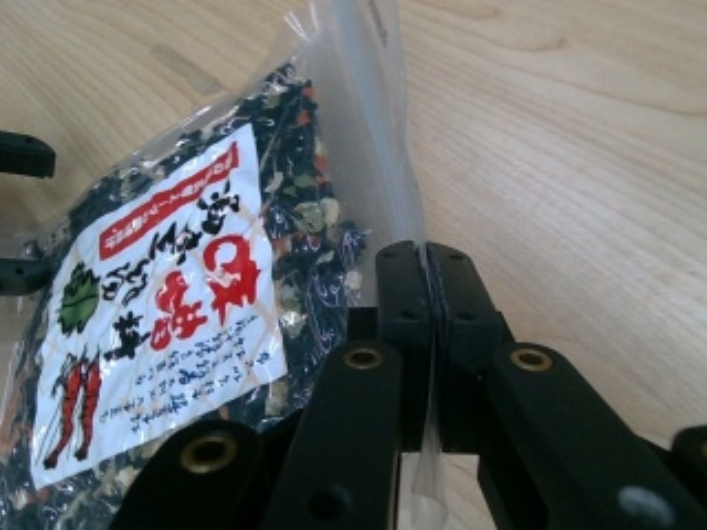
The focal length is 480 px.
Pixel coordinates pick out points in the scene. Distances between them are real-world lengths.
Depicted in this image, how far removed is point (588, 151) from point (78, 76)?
27.9cm

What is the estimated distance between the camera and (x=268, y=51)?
23.5 cm

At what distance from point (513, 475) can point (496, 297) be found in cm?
10.3

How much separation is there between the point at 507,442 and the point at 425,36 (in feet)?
0.62

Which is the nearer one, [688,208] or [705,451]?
[705,451]

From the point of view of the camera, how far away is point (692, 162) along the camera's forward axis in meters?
0.16

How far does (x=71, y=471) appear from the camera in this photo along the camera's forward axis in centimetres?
17.1

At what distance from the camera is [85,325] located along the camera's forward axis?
190 millimetres

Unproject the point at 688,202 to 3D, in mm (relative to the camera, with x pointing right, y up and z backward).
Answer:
(111, 21, -153)

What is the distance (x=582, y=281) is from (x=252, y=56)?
188 mm

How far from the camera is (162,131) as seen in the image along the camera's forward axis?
24.7 cm

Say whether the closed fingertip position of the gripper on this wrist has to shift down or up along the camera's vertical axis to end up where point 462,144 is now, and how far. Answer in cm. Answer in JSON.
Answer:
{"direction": "up", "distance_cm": 5.6}

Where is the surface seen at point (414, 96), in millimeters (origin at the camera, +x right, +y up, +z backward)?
(26, 72, -202)

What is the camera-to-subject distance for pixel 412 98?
0.665 ft

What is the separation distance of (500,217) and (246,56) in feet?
0.51

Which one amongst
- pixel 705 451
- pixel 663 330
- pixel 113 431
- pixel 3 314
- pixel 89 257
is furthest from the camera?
pixel 3 314

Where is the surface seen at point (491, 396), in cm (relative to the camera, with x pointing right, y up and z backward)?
(2.1, -2.0, -7.2)

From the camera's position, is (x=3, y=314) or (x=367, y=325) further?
(x=3, y=314)

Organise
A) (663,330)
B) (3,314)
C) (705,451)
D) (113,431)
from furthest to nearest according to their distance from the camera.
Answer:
(3,314) > (113,431) > (663,330) > (705,451)

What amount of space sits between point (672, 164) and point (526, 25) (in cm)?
8.3

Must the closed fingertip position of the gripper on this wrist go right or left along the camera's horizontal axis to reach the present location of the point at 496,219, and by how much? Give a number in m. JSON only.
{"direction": "right", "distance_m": 0.038}

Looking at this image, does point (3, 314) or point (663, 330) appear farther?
point (3, 314)

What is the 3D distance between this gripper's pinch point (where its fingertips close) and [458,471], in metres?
0.07

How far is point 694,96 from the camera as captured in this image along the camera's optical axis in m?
0.16

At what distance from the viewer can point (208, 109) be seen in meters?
0.24

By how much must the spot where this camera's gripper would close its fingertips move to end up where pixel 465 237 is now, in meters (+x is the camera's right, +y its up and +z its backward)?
(0.027, 0.019, -0.064)

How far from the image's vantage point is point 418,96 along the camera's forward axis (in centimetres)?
20.2
